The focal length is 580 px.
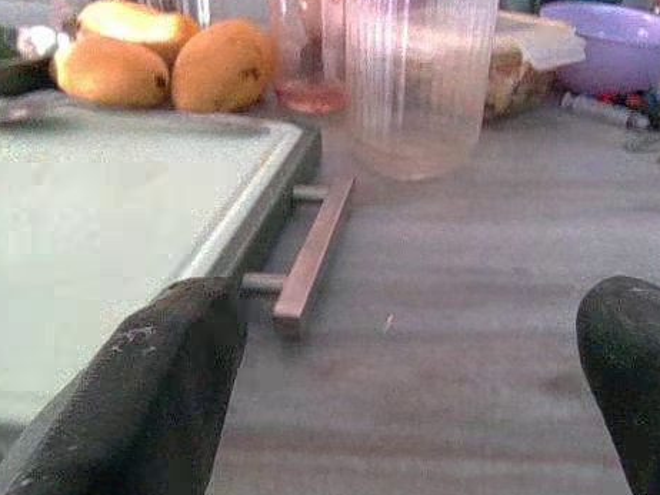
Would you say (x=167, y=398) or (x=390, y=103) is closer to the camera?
(x=167, y=398)

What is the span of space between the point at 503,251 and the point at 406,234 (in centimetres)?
5.1

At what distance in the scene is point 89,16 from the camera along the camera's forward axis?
1.735 feet

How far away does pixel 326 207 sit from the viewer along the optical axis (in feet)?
0.991

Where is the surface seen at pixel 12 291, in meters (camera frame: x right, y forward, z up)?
(-0.119, 0.227, -0.017)

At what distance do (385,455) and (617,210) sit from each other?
231mm

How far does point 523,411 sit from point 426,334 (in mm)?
52

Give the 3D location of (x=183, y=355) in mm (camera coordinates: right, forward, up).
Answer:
(-18, 73, -13)

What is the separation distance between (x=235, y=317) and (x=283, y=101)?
40.8 cm

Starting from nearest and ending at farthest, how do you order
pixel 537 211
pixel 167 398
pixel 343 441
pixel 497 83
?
pixel 167 398 < pixel 343 441 < pixel 537 211 < pixel 497 83

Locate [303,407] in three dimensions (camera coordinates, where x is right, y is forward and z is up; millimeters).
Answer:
(-9, 200, -55)

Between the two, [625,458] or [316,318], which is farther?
[316,318]

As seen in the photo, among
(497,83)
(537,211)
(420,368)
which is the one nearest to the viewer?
(420,368)

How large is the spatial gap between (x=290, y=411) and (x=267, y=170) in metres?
0.165

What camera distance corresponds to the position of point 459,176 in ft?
1.228

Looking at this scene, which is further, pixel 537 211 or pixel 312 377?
pixel 537 211

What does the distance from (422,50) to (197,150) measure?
0.469 feet

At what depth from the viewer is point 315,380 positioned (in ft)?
0.694

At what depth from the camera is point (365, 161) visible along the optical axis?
1.253 ft

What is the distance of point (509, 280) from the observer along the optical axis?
26.7 cm

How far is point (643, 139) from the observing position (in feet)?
1.412

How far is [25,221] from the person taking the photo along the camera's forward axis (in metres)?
0.277

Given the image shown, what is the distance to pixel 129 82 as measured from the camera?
16.86 inches
